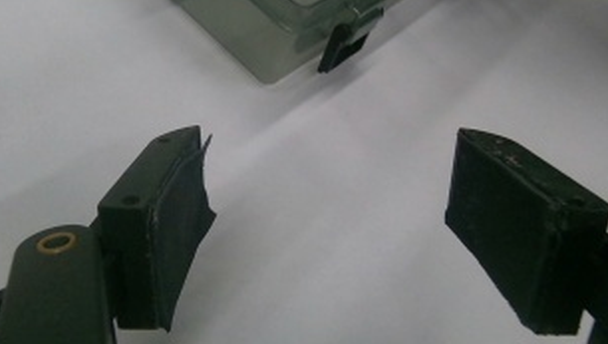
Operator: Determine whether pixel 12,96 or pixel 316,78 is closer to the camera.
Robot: pixel 12,96
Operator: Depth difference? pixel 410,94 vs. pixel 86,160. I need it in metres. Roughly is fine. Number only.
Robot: 0.07
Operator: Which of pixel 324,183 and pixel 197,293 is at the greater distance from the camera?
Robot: pixel 324,183
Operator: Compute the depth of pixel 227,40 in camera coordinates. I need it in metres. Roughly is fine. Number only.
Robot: 0.17
